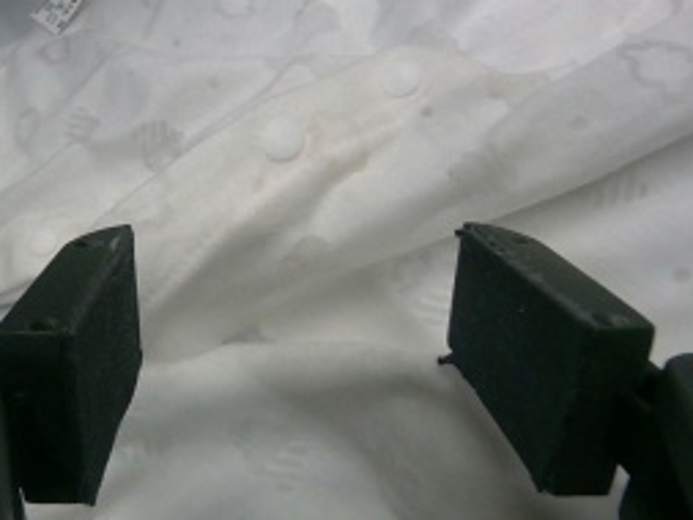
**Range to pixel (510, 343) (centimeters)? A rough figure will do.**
9 centimeters

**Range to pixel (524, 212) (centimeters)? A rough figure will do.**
14 centimeters

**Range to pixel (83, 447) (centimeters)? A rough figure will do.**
7 centimeters

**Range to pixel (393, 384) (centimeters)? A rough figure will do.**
13 centimeters

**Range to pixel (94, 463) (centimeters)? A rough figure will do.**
8 centimeters

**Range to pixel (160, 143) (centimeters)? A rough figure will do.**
16 centimeters

